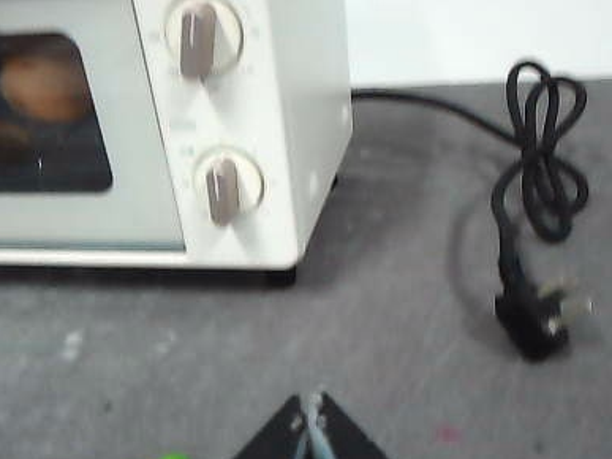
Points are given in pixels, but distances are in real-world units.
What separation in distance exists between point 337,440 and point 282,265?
28.2 centimetres

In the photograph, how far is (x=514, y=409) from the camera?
0.310 meters

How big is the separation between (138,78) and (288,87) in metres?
0.074

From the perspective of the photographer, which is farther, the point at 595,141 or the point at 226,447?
the point at 595,141

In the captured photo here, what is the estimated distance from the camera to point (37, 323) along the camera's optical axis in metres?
0.407

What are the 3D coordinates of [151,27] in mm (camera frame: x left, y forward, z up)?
(72, 339, 93)

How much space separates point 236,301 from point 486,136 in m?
0.291

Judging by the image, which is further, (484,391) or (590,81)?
(590,81)

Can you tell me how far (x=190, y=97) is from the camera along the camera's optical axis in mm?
351

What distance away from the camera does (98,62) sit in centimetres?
35.4

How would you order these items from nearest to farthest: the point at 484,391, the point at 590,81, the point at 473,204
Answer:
the point at 484,391 < the point at 473,204 < the point at 590,81

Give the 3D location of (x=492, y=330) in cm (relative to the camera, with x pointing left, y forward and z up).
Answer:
(-9.6, 36.4, -5.2)

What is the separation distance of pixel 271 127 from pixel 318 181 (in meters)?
0.086

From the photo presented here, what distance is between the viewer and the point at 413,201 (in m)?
0.505

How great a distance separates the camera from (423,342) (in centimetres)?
36.0

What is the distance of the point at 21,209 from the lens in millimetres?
406

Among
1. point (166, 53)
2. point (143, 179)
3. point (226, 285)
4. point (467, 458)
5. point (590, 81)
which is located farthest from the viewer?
point (590, 81)

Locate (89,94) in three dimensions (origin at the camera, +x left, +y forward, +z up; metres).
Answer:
(0.109, 0.366, 0.068)

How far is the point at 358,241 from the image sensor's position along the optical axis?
462mm

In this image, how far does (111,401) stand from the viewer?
340 mm

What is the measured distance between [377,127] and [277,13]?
31.0cm

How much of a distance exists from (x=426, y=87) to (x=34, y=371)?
0.501m
